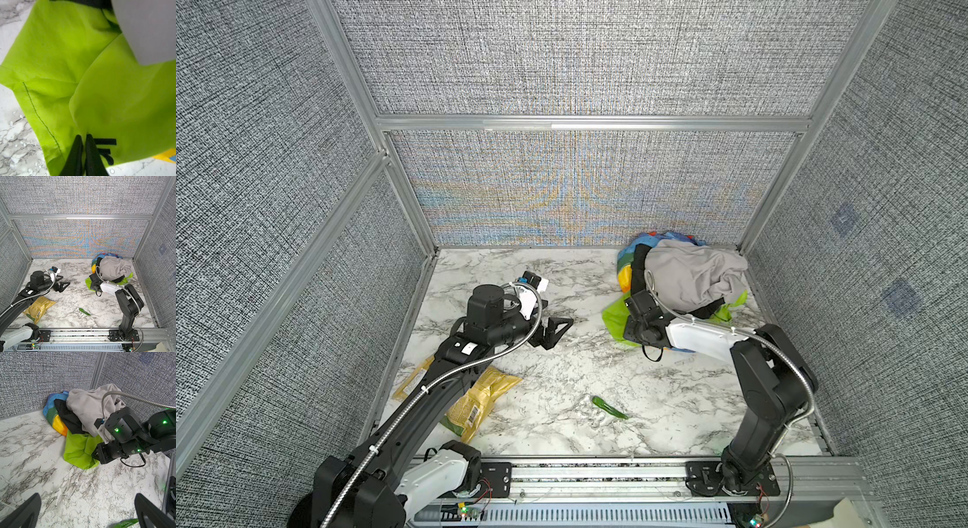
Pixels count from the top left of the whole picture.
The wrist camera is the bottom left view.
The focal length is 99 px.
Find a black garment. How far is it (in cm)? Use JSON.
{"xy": [67, 415], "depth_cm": 46.0}
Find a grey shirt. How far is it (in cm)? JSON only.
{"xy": [87, 403], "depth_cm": 43.7}
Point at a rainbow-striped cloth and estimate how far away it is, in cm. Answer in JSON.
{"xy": [52, 413], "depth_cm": 47.7}
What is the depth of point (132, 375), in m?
0.622
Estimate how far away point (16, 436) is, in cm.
40.0
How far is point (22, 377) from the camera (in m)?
0.440
